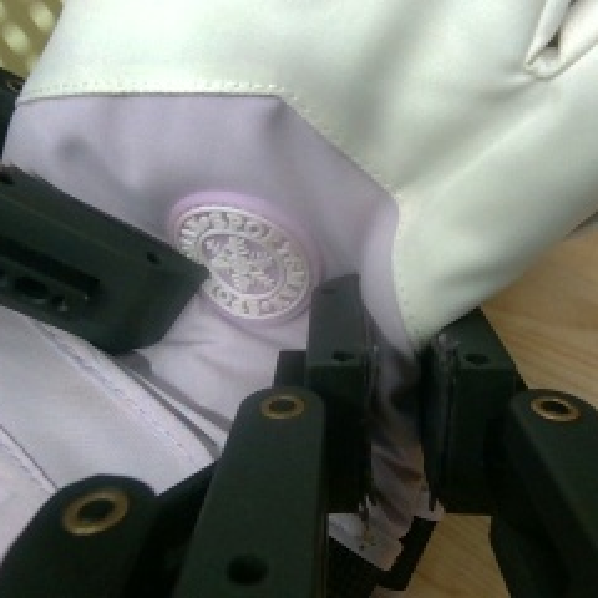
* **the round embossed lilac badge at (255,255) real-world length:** 3 cm
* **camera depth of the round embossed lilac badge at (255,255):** 9 cm
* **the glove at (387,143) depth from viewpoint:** 8 cm
